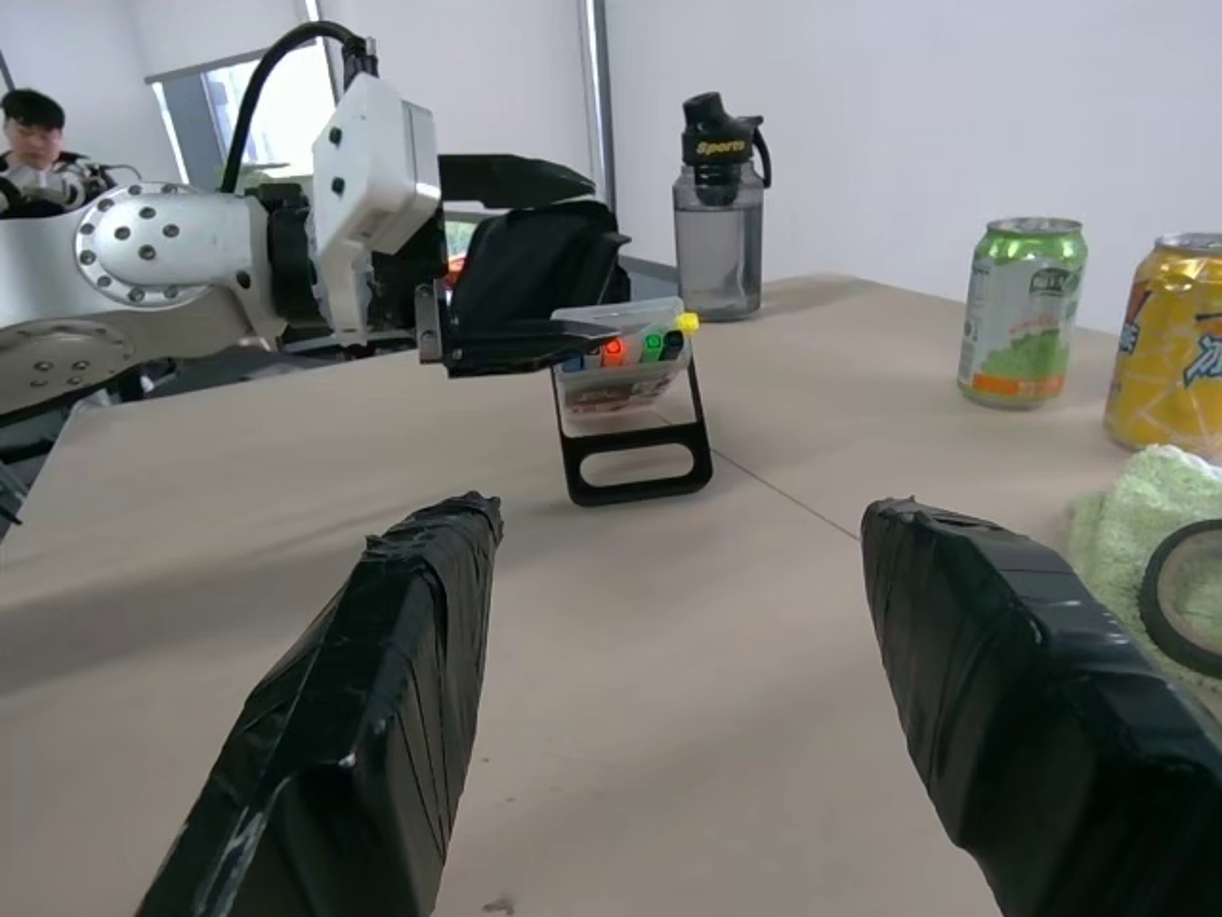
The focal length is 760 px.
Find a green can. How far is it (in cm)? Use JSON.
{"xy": [1028, 258], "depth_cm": 42.6}
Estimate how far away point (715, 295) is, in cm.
68.2
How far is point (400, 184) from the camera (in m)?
0.23
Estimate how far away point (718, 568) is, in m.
0.33
